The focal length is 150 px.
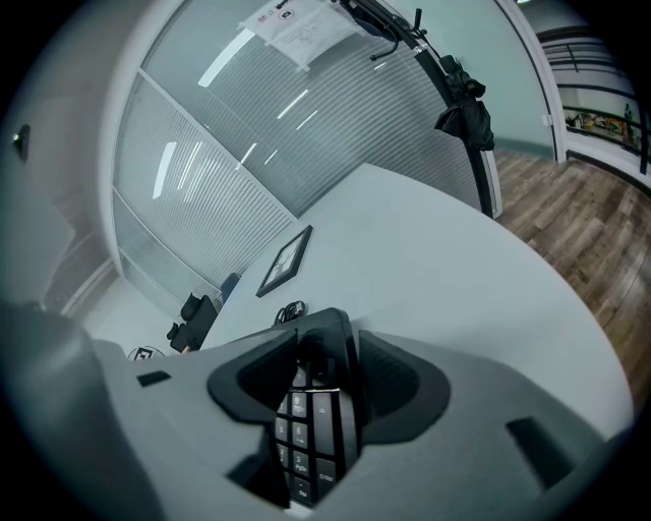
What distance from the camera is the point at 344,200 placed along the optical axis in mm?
417

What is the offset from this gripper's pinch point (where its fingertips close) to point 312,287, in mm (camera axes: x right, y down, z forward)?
(-13, -3, 114)

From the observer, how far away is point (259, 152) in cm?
63.0

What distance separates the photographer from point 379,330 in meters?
0.10

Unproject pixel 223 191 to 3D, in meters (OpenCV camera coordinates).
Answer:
(-0.588, -0.351, 0.740)

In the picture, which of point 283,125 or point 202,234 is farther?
point 202,234

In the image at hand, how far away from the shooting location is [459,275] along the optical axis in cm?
8.5

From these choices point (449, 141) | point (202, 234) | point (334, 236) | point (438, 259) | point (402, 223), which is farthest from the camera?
point (202, 234)

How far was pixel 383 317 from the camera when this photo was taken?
0.11 meters

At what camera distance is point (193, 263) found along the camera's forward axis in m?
1.10

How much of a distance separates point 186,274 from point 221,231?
2.759ft

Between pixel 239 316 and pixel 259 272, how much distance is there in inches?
8.97

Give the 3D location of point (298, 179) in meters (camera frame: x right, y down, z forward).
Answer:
(-0.138, -0.365, 0.705)

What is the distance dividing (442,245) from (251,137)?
0.86m

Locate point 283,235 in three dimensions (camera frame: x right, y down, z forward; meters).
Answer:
(-0.221, -0.091, 0.761)

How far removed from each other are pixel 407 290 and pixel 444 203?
0.11 meters

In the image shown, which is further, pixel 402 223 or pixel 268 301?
pixel 268 301

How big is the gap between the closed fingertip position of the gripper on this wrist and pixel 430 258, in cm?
10.5

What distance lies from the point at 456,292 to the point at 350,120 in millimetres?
749

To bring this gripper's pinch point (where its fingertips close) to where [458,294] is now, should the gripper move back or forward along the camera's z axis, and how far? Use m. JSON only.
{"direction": "back", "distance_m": 0.028}

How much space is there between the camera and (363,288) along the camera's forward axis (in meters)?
0.15

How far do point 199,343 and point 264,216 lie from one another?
1594 mm

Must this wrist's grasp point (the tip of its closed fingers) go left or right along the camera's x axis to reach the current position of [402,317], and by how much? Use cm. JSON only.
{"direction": "right", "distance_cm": 6.1}

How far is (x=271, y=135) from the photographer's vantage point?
584mm

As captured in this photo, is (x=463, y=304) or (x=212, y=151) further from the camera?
(x=212, y=151)

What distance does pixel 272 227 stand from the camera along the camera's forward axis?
861 millimetres

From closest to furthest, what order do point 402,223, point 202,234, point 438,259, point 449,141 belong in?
point 438,259 → point 402,223 → point 449,141 → point 202,234
